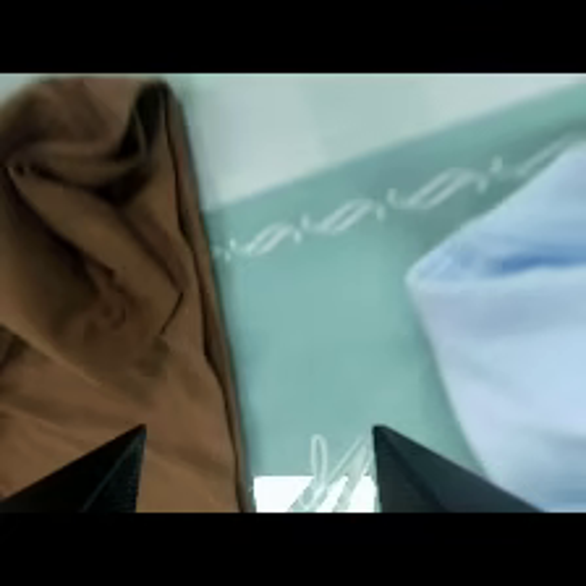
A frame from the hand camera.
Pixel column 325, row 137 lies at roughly 22 cm from the camera.
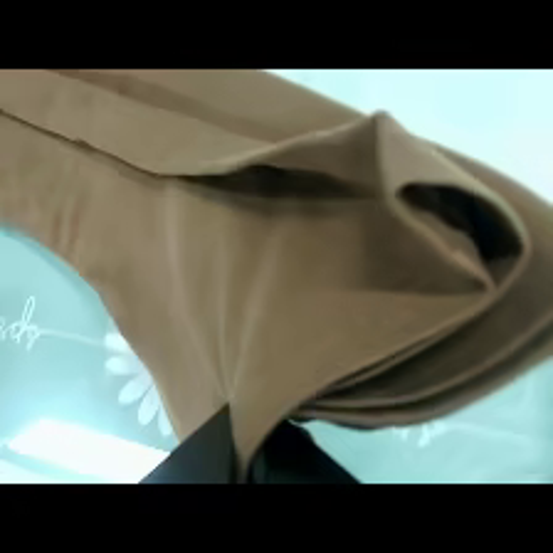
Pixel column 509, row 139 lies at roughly 32 cm from the camera.
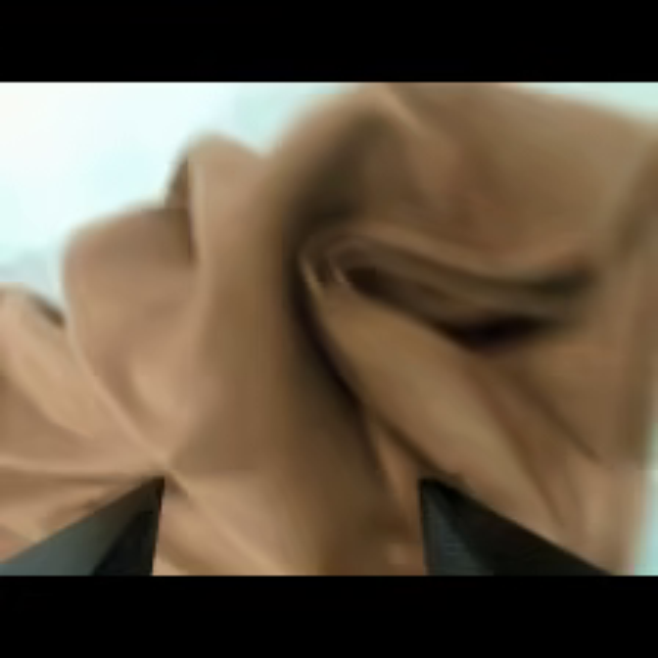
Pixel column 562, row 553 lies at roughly 14 cm from the camera.
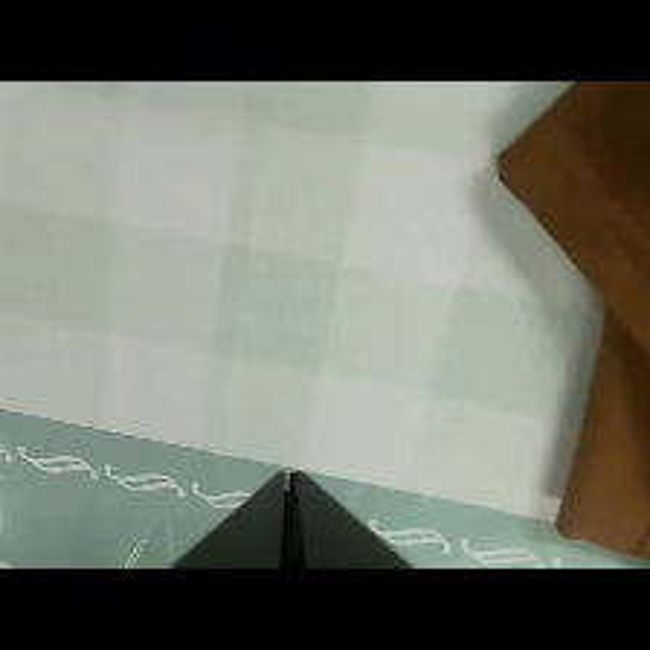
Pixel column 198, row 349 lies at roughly 26 cm from the camera.
